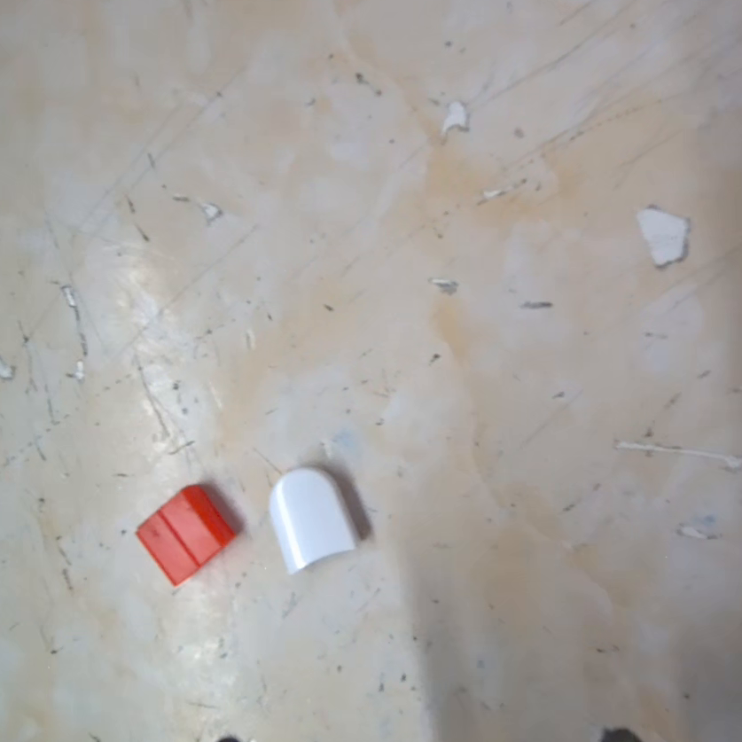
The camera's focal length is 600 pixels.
Q1. Left or right: which way does the red cap at pixel 187,533 travel to reach the white cap at pixel 314,519 in this shot?
A) left
B) right
A1. B

Q2. With fingers that open to 0.039 meters, is the white cap at pixel 314,519 narrow enough for the gripper to close around it?
A) Yes
B) No
A2. A

